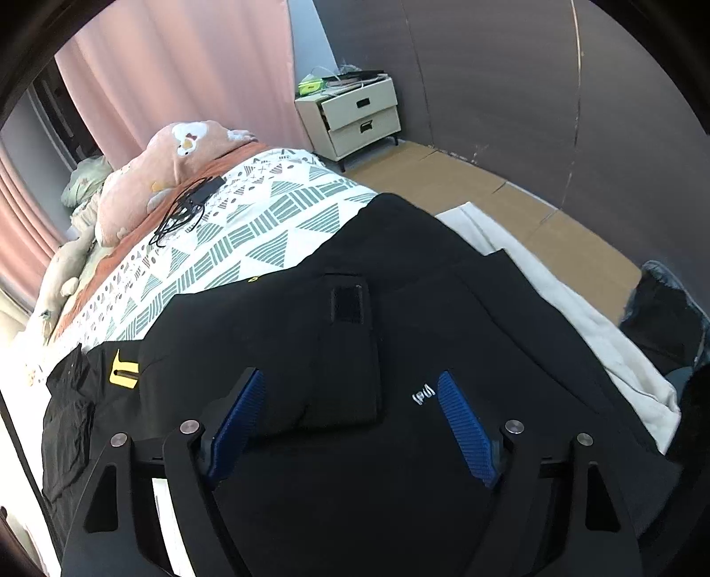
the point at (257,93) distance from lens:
102.5 cm
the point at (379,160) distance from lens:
121.5 cm
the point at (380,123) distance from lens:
117.8 cm
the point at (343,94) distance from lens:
100.2 cm
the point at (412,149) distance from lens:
122.9 cm
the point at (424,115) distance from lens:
112.5 cm
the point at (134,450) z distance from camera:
6.1 cm
